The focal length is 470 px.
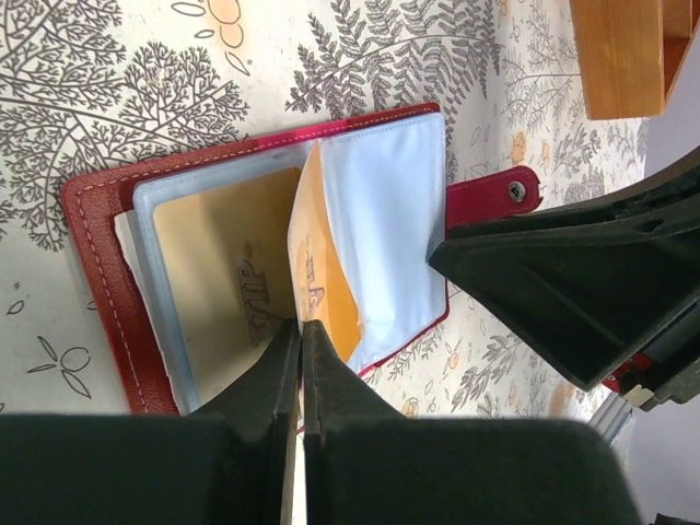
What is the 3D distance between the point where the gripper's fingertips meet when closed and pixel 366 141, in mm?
70

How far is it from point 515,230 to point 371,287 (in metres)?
0.073

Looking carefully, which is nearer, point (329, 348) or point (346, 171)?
point (329, 348)

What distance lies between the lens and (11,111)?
96mm

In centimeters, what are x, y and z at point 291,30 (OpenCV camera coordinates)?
(-1.9, -7.6, 15.2)

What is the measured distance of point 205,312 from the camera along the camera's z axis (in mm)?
129

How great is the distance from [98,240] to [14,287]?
0.070 ft

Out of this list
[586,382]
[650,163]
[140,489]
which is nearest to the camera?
[140,489]

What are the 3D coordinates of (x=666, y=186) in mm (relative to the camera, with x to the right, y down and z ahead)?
(126, -30, 199)

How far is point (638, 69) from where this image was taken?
33.7cm

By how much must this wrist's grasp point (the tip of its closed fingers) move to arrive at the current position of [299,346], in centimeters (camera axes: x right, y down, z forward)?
(0.2, 0.1, -3.1)

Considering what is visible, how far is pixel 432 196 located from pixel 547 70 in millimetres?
171

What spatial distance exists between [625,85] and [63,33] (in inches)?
14.41

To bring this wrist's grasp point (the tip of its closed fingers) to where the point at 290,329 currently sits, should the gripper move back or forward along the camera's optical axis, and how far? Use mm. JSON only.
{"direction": "back", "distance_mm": 19}

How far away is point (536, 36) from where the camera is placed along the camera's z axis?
0.295 metres

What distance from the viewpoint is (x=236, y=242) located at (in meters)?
0.134

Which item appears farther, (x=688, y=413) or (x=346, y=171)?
(x=688, y=413)

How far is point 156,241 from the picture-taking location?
0.117 metres

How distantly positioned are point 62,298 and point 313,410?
73mm

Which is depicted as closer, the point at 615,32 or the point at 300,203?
the point at 300,203

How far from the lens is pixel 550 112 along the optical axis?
326mm

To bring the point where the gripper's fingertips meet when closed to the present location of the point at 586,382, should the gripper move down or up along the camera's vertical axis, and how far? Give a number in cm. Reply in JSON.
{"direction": "down", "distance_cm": 2.6}

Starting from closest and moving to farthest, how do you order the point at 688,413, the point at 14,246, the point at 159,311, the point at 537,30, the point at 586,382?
the point at 14,246, the point at 159,311, the point at 586,382, the point at 537,30, the point at 688,413

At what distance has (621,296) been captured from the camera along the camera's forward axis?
183 millimetres

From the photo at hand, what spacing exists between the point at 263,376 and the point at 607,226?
147 mm

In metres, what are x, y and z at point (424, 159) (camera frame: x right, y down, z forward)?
(0.029, -0.041, 0.192)

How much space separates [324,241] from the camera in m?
0.152
